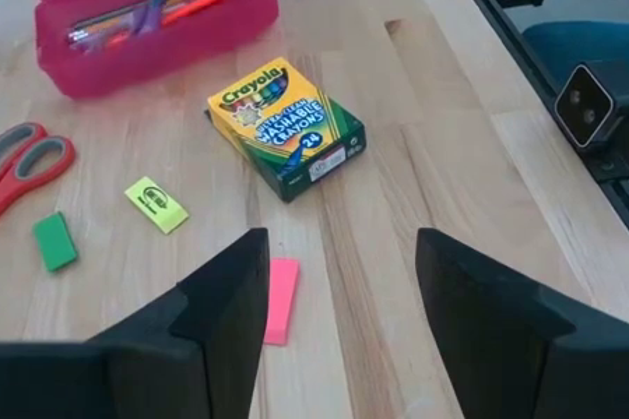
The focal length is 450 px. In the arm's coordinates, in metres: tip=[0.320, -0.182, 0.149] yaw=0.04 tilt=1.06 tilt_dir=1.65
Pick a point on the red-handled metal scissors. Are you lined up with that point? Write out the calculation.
Red-handled metal scissors: at (0, 176)
Spot straight below the gripper: (345, 408)
Error right in the image ~ -0.252 m
Error up in the image ~ 0.160 m
Image right, in the arm's axes = (cos(yaw), sin(yaw)) = (cos(0.04), sin(0.04)) = (0.999, 0.040)
Image up, in the arm's axes = (-sin(yaw), cos(yaw)) = (-0.040, 0.999)
Move = error right * image right + error up * image up = -0.252 * (0.999, 0.040) + 0.160 * (-0.040, 0.999) = (-0.258, 0.150) m
Goal = tip + move = (0.320, -0.182) + (-0.258, 0.150) = (0.062, -0.032) m
Distance to move = sqrt((-0.258)**2 + 0.150**2) = 0.298 m
Lined up (within 0.02 m)? 0.298 >= 0.02, so no
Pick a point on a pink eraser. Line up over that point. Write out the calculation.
Pink eraser: at (283, 266)
Spot straight below the gripper: (345, 408)
Error right in the image ~ -0.034 m
Error up in the image ~ 0.077 m
Image right, in the arm's axes = (cos(yaw), sin(yaw)) = (cos(0.04), sin(0.04)) = (0.999, 0.040)
Image up, in the arm's axes = (-sin(yaw), cos(yaw)) = (-0.040, 0.999)
Move = error right * image right + error up * image up = -0.034 * (0.999, 0.040) + 0.077 * (-0.040, 0.999) = (-0.037, 0.076) m
Goal = tip + move = (0.320, -0.182) + (-0.037, 0.076) = (0.283, -0.106) m
Distance to move = sqrt((-0.037)**2 + 0.076**2) = 0.085 m
Lined up before the move (within 0.02 m)? 0.085 >= 0.02, so no
